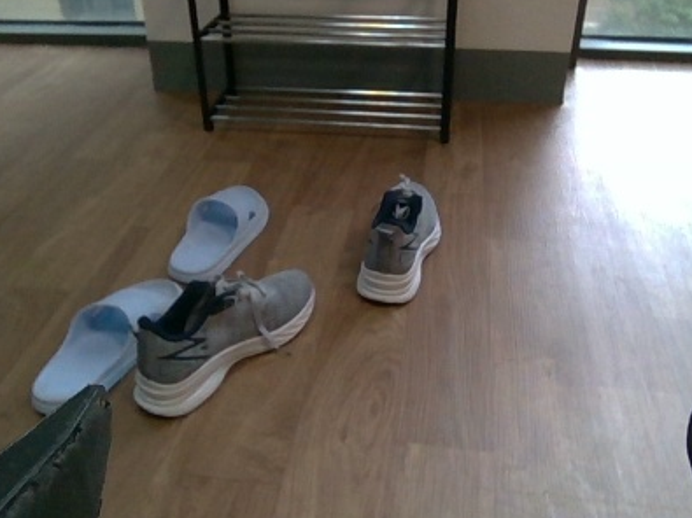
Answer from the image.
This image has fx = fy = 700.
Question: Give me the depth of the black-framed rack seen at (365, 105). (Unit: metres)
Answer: 1.61

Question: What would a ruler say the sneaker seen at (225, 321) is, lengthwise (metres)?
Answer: 0.26

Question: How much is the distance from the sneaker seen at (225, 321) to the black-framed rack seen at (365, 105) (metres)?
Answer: 0.91

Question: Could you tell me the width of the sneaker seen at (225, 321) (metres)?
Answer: 0.10

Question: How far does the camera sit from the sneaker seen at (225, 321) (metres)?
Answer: 0.83

